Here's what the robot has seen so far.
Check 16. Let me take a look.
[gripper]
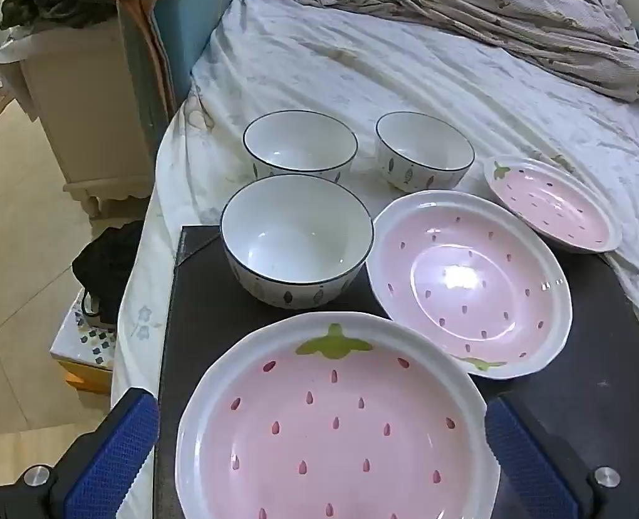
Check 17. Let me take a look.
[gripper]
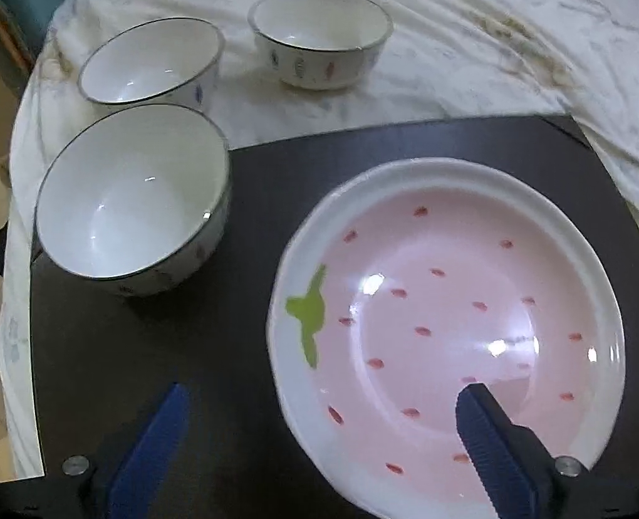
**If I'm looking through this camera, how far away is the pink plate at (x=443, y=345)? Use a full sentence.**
The pink plate at (x=443, y=345) appears at a camera distance of 19.3 centimeters.

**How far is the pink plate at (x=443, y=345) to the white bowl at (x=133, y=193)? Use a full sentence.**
Measured point to point, the pink plate at (x=443, y=345) and the white bowl at (x=133, y=193) are 20.3 centimeters apart.

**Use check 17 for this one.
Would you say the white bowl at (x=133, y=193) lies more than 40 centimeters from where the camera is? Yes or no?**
No

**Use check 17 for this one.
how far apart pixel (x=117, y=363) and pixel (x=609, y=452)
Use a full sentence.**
Pixel (x=609, y=452) lies at a distance from pixel (x=117, y=363) of about 32.0 centimeters.

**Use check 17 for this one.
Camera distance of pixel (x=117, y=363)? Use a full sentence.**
Looking through the camera, pixel (x=117, y=363) is about 19.6 centimeters away.

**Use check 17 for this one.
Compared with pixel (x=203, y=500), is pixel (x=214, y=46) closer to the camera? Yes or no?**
No

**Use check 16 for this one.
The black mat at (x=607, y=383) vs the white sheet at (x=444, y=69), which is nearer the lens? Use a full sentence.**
In the depth comparison of the black mat at (x=607, y=383) and the white sheet at (x=444, y=69), the closer one is the black mat.

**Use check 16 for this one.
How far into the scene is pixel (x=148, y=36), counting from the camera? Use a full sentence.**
The range from the camera to pixel (x=148, y=36) is 37.9 centimeters.

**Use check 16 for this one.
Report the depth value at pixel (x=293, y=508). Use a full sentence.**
The photo places pixel (x=293, y=508) at a depth of 20.0 centimeters.

